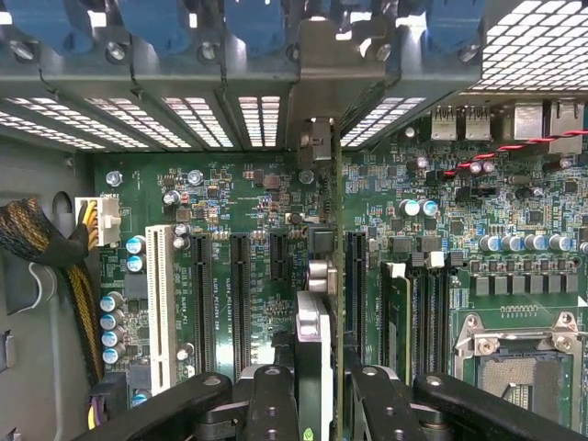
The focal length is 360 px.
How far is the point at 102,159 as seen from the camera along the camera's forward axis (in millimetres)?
186

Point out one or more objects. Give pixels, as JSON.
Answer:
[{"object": "gpu", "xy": [317, 303]}]

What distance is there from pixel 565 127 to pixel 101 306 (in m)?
0.244

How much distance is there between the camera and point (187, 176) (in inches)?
7.45

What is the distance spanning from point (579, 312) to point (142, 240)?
24.7 cm

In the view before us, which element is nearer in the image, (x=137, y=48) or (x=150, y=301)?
(x=137, y=48)

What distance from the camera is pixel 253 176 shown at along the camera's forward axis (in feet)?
0.628

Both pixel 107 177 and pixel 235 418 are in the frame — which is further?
pixel 107 177

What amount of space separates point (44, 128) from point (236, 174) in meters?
0.088

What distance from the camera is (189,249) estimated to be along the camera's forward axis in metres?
0.190

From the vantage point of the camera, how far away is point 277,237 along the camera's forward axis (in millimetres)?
190

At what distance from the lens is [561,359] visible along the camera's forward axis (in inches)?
7.99

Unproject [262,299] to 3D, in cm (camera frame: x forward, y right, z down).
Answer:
(19.4, -1.6, 4.0)

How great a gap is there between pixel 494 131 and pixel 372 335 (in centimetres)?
12.5

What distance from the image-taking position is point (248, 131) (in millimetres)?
142

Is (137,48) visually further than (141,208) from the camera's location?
No

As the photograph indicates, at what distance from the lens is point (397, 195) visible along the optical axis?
19.7 cm

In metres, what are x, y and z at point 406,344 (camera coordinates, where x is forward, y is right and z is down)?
(0.171, 0.054, 0.057)
